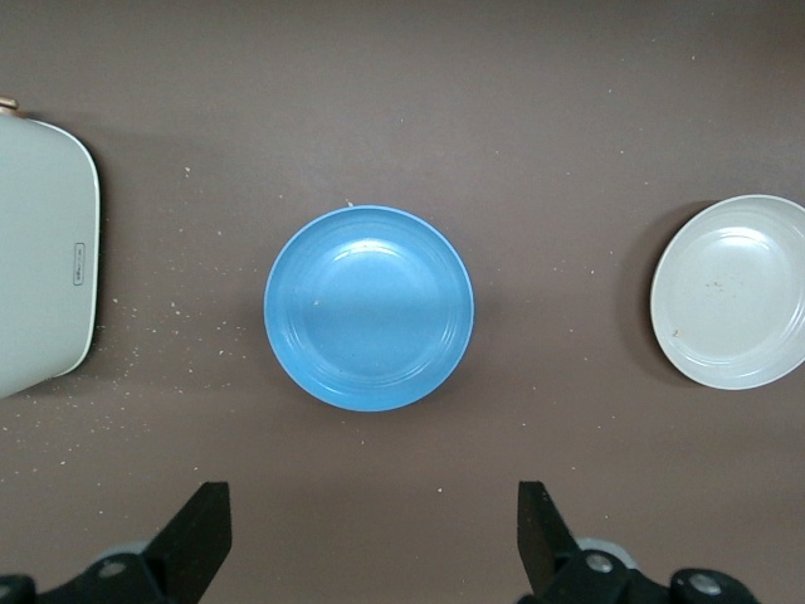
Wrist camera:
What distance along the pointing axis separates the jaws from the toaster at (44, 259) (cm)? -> About 21.7 cm.
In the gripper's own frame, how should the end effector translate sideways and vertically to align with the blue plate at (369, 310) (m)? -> It's 0.027 m left and 0.032 m up in the gripper's frame.
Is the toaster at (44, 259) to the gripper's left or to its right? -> Left, I think.
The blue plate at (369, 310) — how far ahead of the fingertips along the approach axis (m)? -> Close to 0.318 m.
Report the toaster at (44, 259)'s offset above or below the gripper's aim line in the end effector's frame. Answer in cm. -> The gripper's vertical error to the toaster at (44, 259), expressed in its own frame, is 8.1 cm up.
